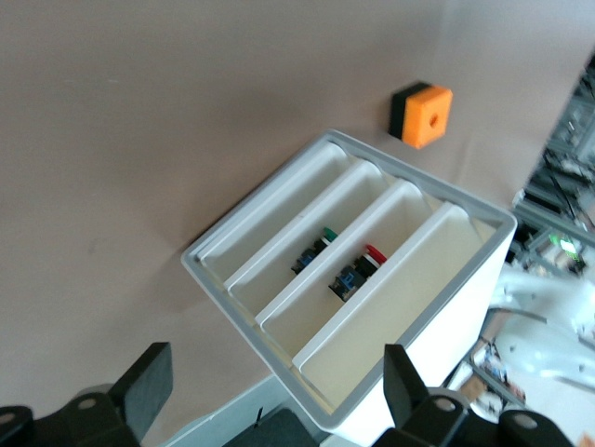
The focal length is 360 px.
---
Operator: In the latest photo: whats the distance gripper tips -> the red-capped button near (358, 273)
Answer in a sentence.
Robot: The red-capped button near (358, 273) sits 30.4 centimetres from the gripper's fingertips.
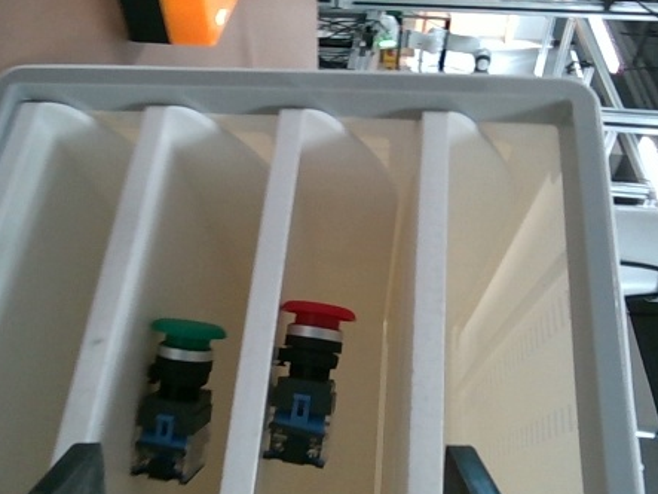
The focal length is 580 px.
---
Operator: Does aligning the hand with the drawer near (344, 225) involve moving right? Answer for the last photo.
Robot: yep
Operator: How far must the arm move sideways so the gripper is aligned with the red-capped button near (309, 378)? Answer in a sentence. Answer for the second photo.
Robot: For the fingers to line up with the red-capped button near (309, 378), the hand should shift 1.0 centimetres to the right.
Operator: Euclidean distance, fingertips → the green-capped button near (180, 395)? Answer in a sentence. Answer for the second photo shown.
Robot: The green-capped button near (180, 395) sits 13.5 centimetres from the gripper's fingertips.
